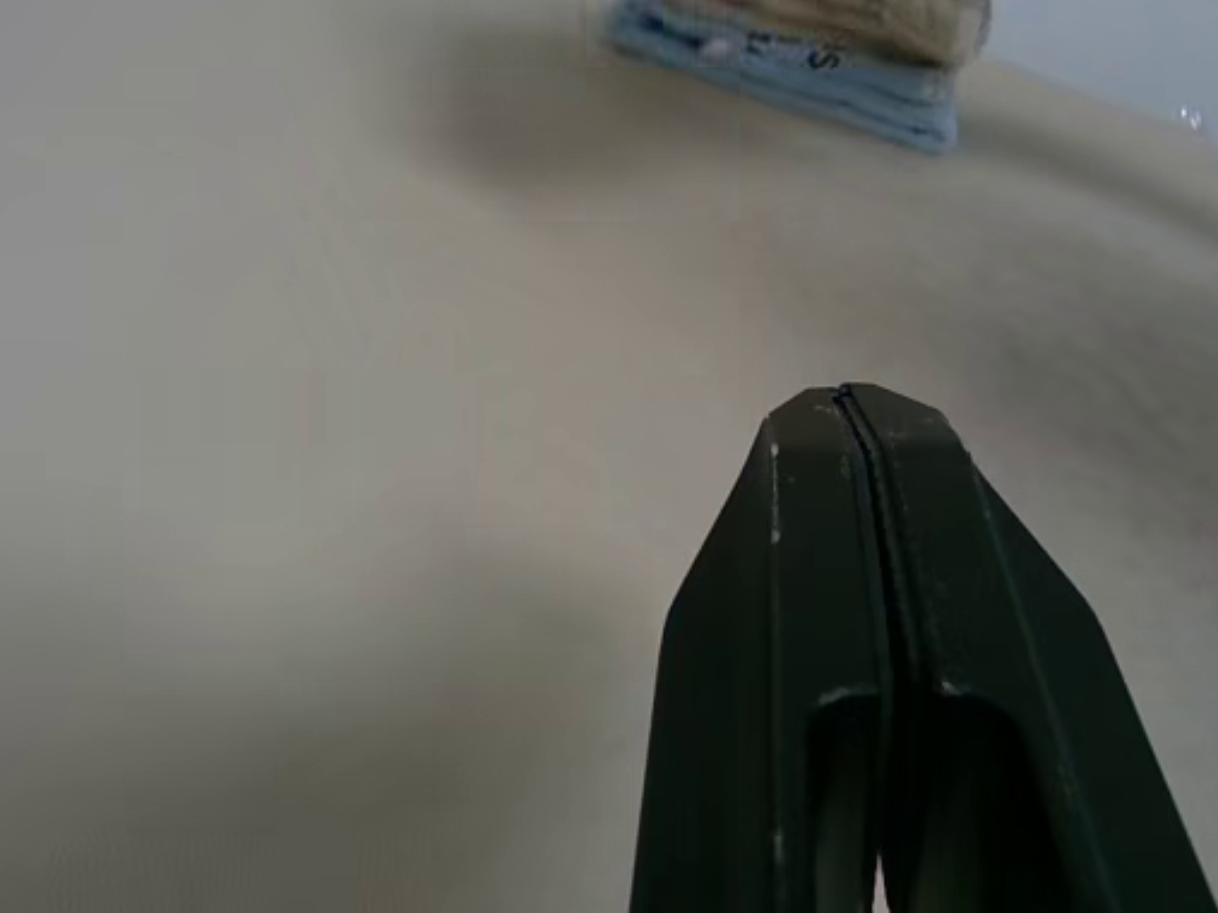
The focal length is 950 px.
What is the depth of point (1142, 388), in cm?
27.9
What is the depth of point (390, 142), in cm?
27.1
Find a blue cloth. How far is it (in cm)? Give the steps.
Position in the image: (897, 102)
Endpoints: (608, 23), (954, 115)
Size in pixels = √((954 - 608)² + (115 - 23)²) = 358 px
True size ≈ 15.5 cm
Depth = focal length × true size / size in pixels = 950 × 15.5 / 358 = 41.1 cm
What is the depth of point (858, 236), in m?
0.310
